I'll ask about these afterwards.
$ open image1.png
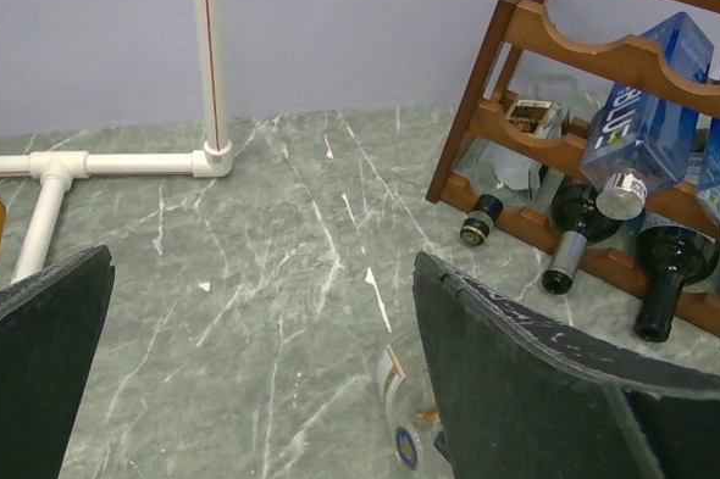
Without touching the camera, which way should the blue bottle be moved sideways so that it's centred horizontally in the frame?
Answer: left
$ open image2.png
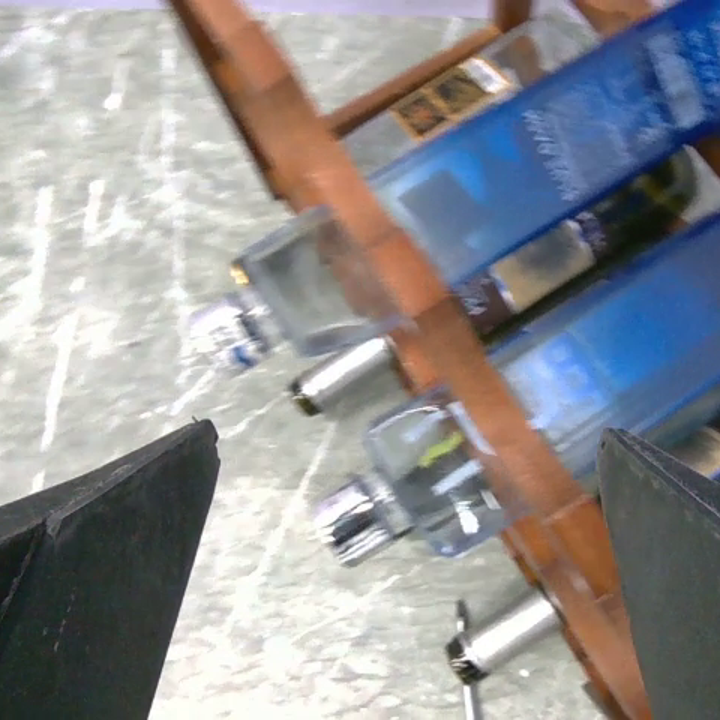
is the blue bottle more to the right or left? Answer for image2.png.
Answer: right
